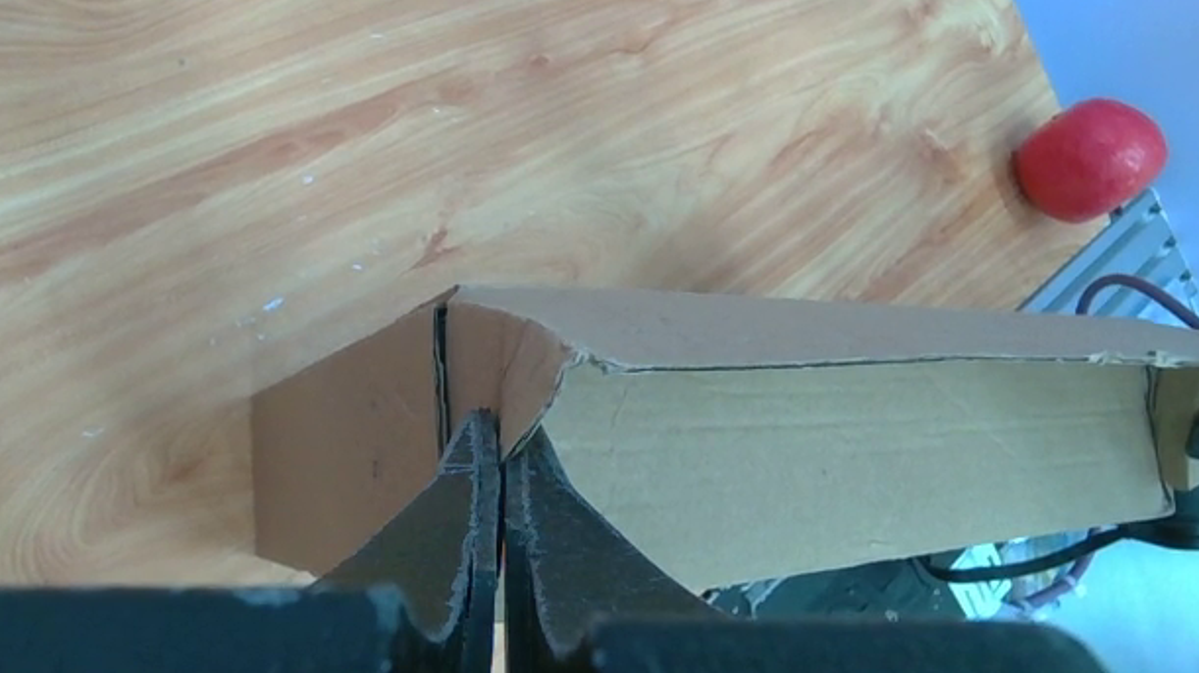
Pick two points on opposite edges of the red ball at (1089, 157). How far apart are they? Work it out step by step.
Real span: about 6.8 cm
Edges: (1061, 115), (1121, 204)
Span in the image = sqrt((1121 - 1061)^2 + (204 - 115)^2) = 107 px
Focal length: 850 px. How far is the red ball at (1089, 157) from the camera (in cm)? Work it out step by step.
Distance from the camera = focal length * real span / span in the image = 850 * 6.8 / 107 = 54.0 cm
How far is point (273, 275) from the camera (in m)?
0.332
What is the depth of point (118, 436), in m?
0.298
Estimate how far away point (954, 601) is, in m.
0.476
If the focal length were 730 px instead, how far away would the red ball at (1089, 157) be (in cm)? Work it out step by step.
Distance from the camera = focal length * real span / span in the image = 730 * 6.8 / 107 = 46.4 cm
